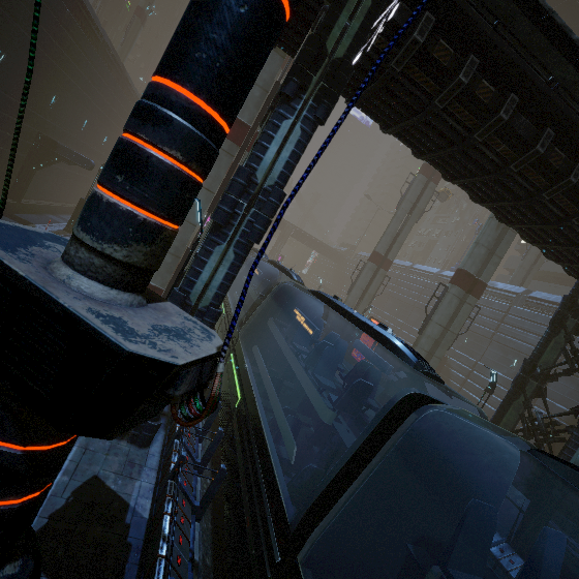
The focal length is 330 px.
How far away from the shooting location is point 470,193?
10640 millimetres

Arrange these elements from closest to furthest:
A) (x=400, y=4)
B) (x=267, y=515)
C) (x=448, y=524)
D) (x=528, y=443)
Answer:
(x=448, y=524) → (x=267, y=515) → (x=400, y=4) → (x=528, y=443)

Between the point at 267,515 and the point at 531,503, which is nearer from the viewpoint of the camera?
the point at 267,515

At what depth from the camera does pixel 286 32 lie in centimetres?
786

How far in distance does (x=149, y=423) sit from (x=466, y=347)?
32.9 meters

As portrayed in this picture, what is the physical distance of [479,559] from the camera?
3.43 metres

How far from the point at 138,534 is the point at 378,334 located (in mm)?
5701

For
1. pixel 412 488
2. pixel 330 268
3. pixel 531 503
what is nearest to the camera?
pixel 412 488

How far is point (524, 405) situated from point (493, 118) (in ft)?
36.3

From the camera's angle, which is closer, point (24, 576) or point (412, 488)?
point (24, 576)

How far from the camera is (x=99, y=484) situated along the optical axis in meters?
6.27

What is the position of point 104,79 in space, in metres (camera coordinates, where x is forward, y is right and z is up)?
(26.42, -14.98, 17.07)

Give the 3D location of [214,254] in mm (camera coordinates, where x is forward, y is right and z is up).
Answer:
(7127, -1625, 751)

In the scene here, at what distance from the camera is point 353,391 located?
603 cm

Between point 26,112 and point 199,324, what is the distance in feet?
86.2

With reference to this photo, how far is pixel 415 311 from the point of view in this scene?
41.8 meters

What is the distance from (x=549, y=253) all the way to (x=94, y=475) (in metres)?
14.9

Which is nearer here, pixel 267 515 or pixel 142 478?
pixel 267 515

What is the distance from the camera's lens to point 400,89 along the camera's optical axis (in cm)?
770

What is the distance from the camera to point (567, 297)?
44.2 ft

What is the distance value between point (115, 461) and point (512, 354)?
104 ft

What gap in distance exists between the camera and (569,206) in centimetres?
901

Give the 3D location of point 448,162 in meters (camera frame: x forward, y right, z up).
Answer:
(9.68, 4.63, 3.70)
